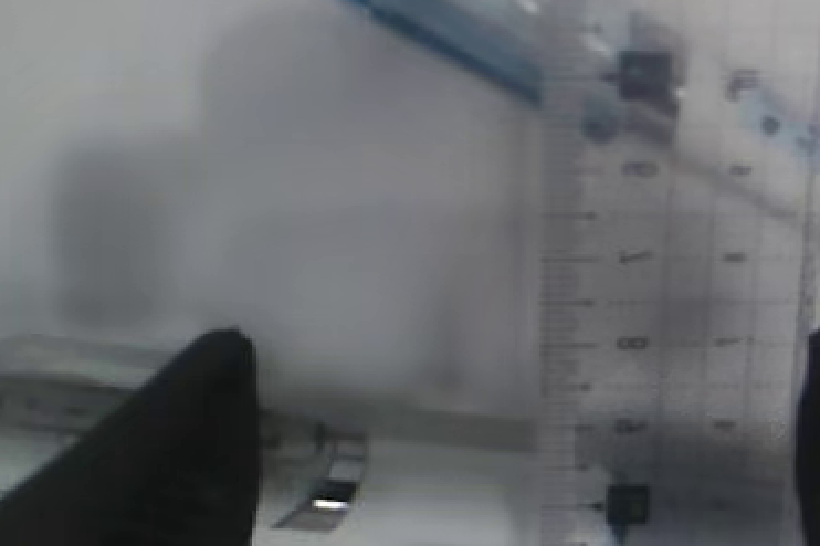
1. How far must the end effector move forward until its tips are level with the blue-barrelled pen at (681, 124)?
0.5 centimetres
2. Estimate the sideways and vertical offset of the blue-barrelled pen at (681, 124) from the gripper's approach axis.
right 1.6 centimetres, up 3.2 centimetres
